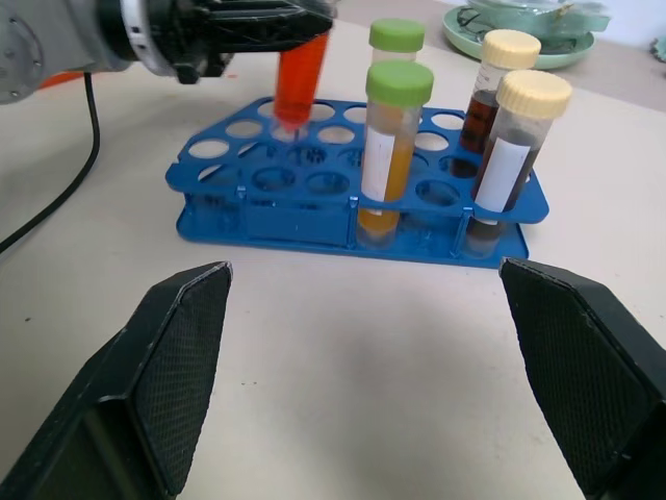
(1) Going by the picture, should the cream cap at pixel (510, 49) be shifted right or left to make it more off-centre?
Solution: right
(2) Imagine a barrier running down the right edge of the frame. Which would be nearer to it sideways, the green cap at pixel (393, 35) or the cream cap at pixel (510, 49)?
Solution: the cream cap
